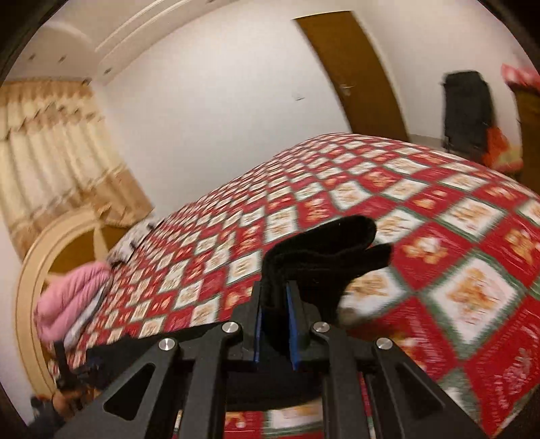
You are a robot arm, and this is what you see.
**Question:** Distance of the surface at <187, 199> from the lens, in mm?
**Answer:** It's roughly 2440 millimetres from the lens.

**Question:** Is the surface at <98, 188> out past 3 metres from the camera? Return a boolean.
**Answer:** false

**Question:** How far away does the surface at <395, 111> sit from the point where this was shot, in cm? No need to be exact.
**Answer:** Maybe 206 centimetres.

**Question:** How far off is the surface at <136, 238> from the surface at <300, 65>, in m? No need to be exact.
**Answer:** Around 2.44 metres.

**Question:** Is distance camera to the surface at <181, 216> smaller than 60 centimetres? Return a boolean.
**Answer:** false

